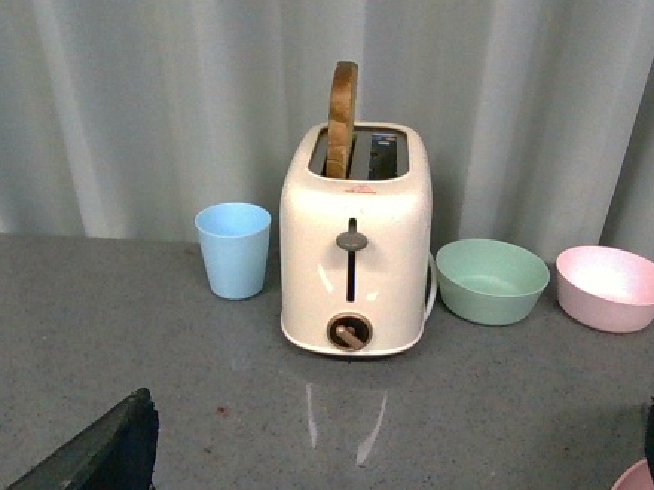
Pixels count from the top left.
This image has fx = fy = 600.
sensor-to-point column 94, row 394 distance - 19.7in.
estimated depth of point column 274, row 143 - 27.6in.
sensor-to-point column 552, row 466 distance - 17.2in.
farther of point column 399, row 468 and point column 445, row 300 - Point column 445, row 300.
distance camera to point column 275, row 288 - 25.9in.
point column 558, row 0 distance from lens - 23.6in.
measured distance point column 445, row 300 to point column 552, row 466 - 8.8in.
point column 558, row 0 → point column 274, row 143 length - 13.1in.
